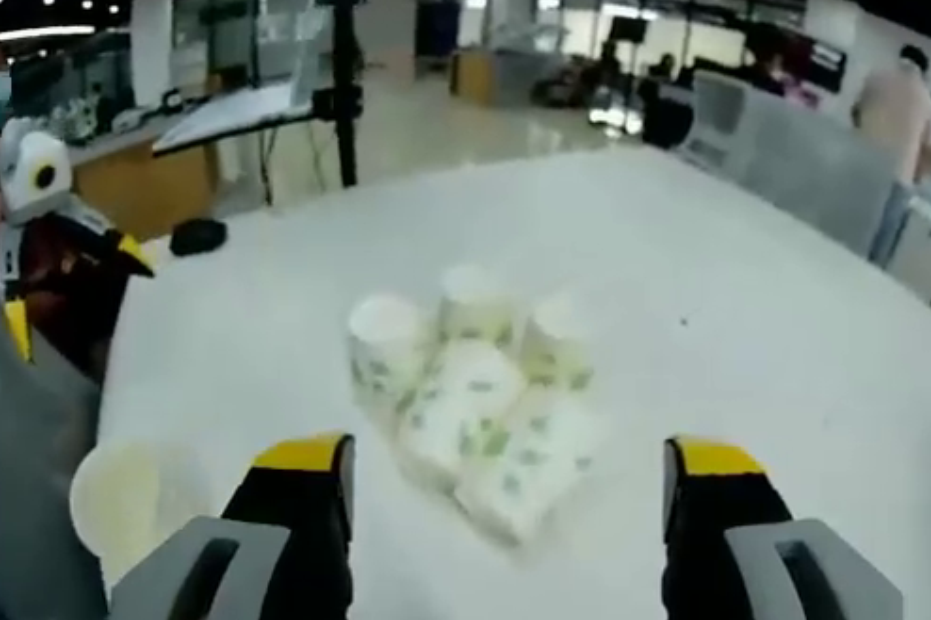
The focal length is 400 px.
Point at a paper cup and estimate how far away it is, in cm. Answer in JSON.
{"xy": [477, 306], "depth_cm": 28.1}
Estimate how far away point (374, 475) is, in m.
0.24
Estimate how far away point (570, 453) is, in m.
0.21
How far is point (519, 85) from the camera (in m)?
4.93
